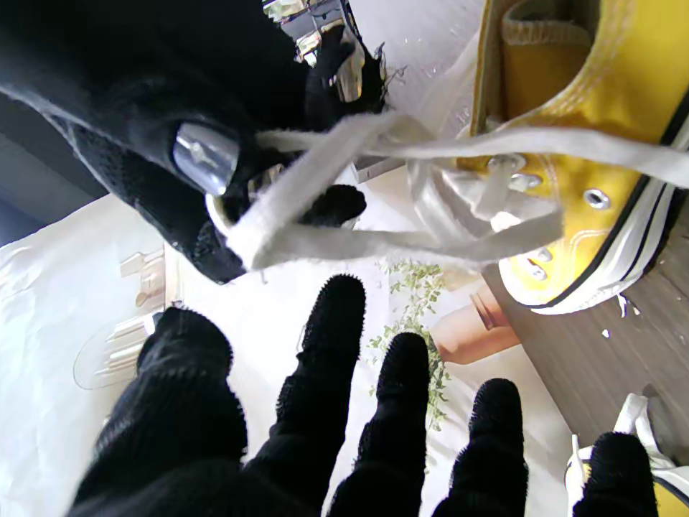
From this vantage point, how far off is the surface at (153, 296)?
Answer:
Close to 74.9 cm.
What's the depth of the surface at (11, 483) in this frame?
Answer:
64.5 cm from the camera.
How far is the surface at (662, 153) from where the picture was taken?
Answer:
Close to 8.7 cm.
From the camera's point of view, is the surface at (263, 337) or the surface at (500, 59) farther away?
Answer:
That would be the surface at (263, 337).
